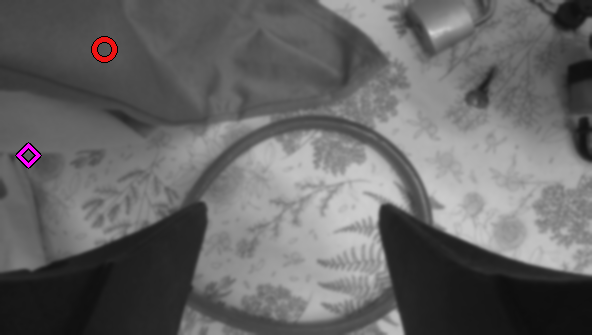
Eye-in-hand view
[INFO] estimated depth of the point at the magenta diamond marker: 27 centimeters
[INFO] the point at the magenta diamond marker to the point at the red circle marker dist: 21 centimeters
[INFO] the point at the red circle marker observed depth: 14 centimeters
